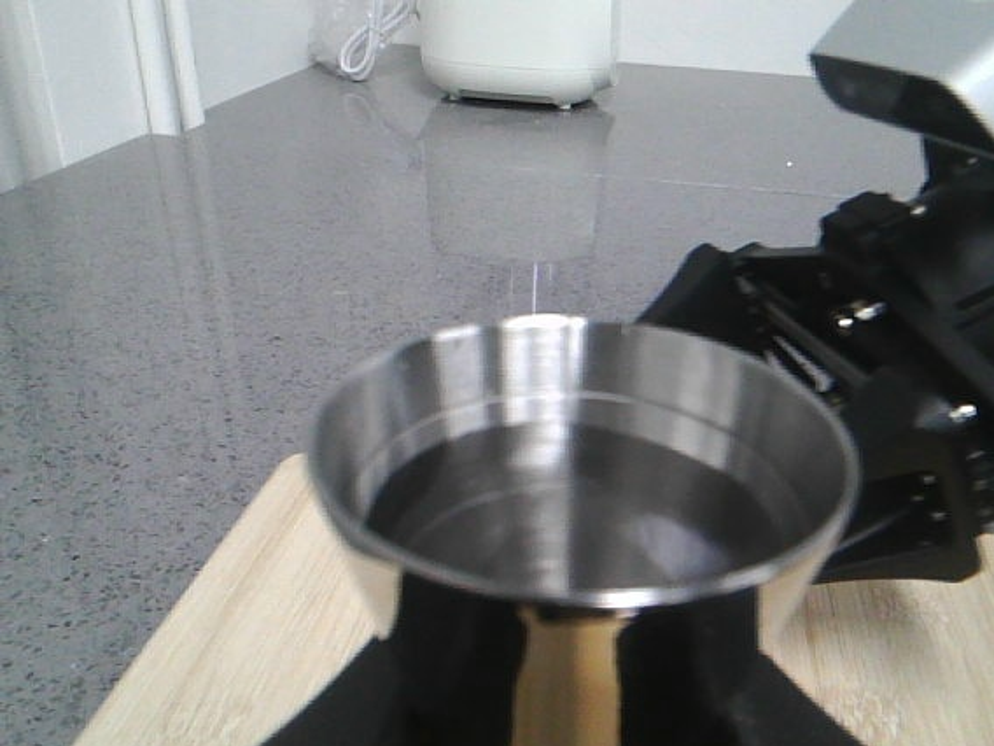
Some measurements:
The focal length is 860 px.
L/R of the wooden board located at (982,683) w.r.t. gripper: Right.
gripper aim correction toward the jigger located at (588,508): 3 millimetres right and 24 millimetres up.
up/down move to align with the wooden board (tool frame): 86 millimetres down.
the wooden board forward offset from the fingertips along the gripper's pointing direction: 93 millimetres.
